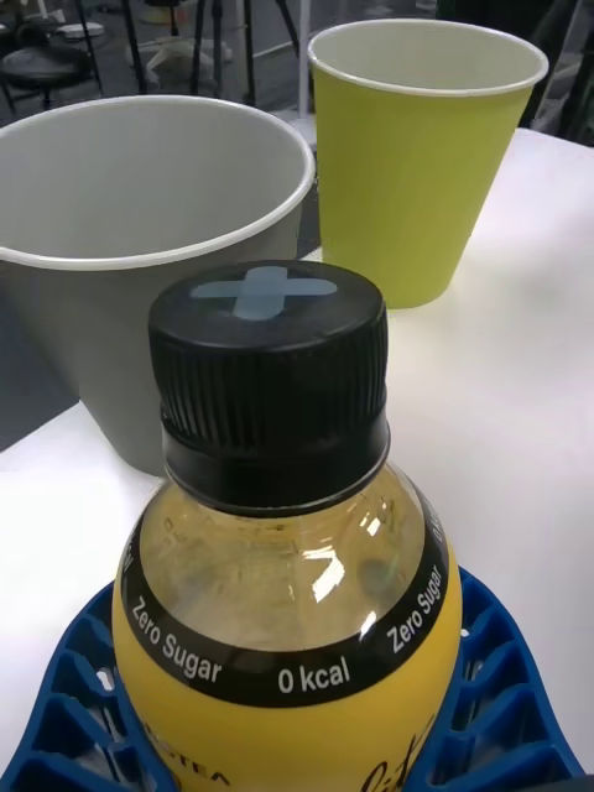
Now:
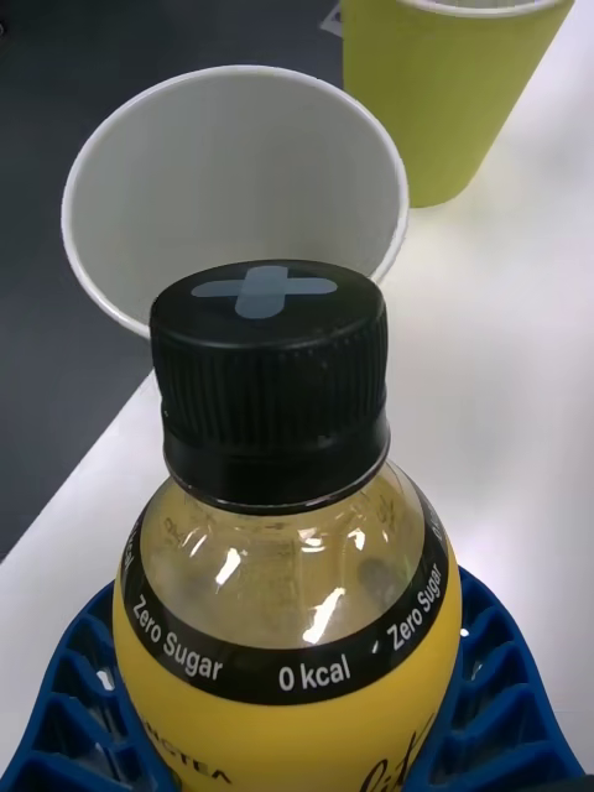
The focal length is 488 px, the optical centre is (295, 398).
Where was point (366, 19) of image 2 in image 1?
[333, 107]
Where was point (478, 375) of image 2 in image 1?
[435, 469]
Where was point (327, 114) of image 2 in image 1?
[267, 141]
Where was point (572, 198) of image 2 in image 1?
[553, 320]
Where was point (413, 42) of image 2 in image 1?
[371, 121]
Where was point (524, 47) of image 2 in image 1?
[475, 137]
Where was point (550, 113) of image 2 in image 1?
[532, 254]
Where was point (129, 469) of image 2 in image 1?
out of view
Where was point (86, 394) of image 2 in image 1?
hidden
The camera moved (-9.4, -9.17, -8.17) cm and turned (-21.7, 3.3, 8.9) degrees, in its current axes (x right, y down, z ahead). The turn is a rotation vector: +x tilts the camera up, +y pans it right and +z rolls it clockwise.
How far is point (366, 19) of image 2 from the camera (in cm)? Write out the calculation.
Same point in image 1: (333, 107)
Lens distortion: small
Without the rotation = (333, 107) rotated by (21.7, -3.3, -8.9) degrees = (232, -239)
Disparity in y = -239 − 19 = -258 px
Pixels from centre = -239 − 398 = -637 px
Depth = (focal length × move down − pixels from centre × move ahead) / disparity = (488 × (-9.17) − (-637) × (-8.17)) / (-258) = (-4474.96 − 5204.29) / (-258) = -9679.25 / (-258) = 37.5 cm
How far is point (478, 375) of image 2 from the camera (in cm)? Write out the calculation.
Same point in image 1: (435, 469)
Lens distortion: small
Without the rotation = (435, 469) rotated by (21.7, -3.3, -8.9) degrees = (403, 262)
Disparity in y = 262 − 375 = -113 px
Pixels from centre = 262 − 398 = -136 px
Depth = (focal length × move down − pixels from centre × move ahead) / disparity = (488 × (-9.17) − (-136) × (-8.17)) / (-113) = (-4474.96 − 1111.12) / (-113) = -5586.08 / (-113) = 49.4 cm
